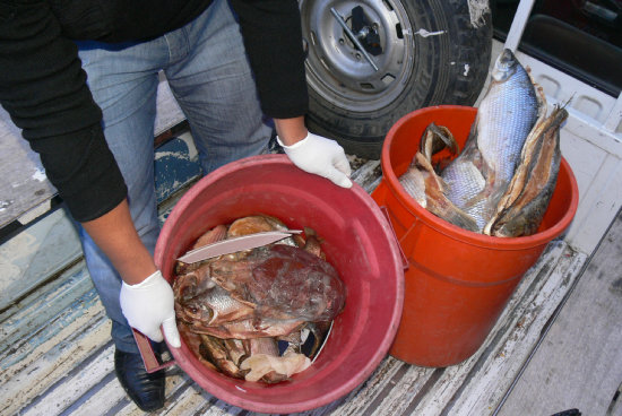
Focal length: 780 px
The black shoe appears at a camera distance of 1.80 m.
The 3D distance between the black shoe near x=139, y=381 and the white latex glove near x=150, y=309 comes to 0.44 m.
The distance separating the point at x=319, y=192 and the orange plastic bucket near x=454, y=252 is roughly 0.32 m.
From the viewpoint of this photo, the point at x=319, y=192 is 1.67 m away.
